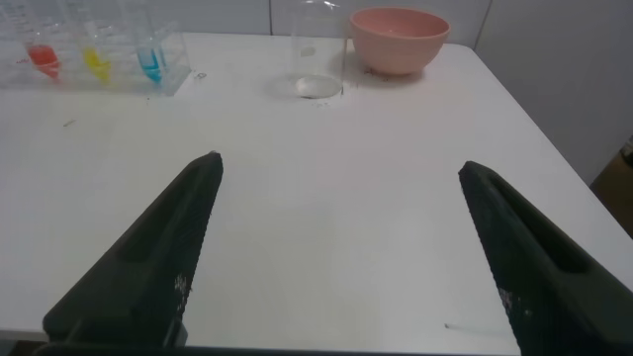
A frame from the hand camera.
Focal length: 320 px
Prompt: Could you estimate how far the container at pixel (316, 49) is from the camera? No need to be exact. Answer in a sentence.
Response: The camera is 44 centimetres from the container at pixel (316, 49).

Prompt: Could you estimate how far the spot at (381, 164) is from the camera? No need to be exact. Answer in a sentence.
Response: The camera is 34 centimetres from the spot at (381, 164).

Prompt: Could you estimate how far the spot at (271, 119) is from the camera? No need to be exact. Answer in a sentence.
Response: The camera is 40 centimetres from the spot at (271, 119).

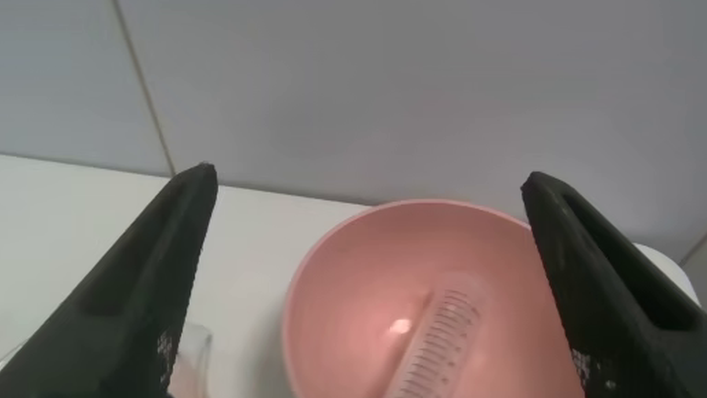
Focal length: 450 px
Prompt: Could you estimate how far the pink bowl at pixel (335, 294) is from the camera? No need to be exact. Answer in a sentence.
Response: The camera is 23 centimetres from the pink bowl at pixel (335, 294).

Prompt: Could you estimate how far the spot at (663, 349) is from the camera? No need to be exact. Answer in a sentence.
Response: The camera is 7 centimetres from the spot at (663, 349).

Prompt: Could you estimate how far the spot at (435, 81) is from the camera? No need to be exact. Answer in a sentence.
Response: The camera is 27 centimetres from the spot at (435, 81).

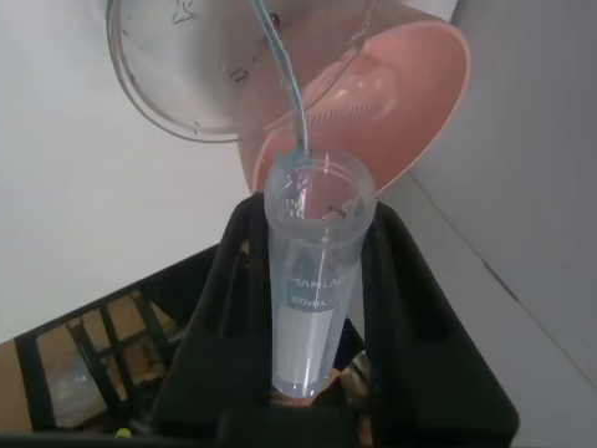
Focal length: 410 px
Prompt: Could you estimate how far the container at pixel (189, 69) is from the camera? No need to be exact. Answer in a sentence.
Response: The camera is 23 centimetres from the container at pixel (189, 69).

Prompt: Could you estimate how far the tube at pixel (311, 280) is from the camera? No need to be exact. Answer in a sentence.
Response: The camera is 12 centimetres from the tube at pixel (311, 280).

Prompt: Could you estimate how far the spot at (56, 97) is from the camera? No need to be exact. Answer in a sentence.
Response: The camera is 20 centimetres from the spot at (56, 97).

